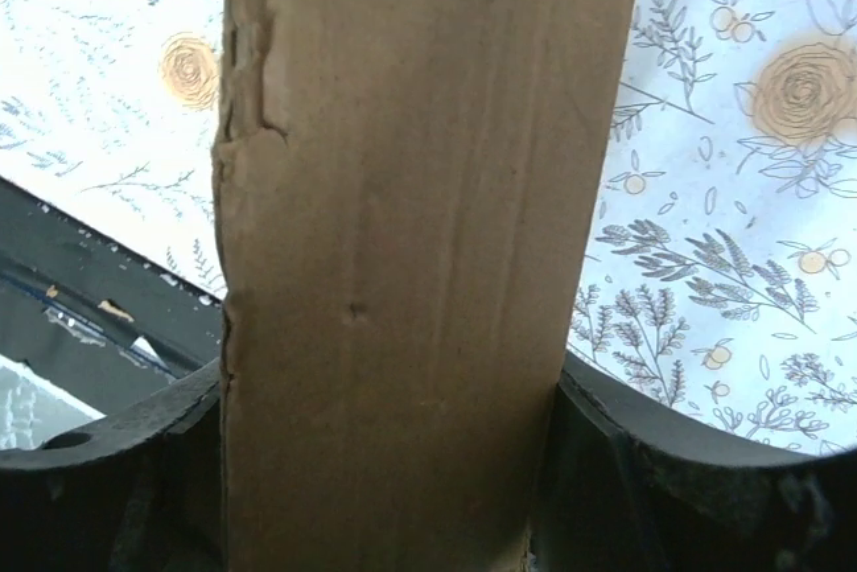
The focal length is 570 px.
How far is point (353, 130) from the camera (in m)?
0.077
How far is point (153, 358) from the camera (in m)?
0.360
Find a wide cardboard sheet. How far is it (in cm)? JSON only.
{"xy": [423, 60], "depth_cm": 7.6}
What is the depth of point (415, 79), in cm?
7.6
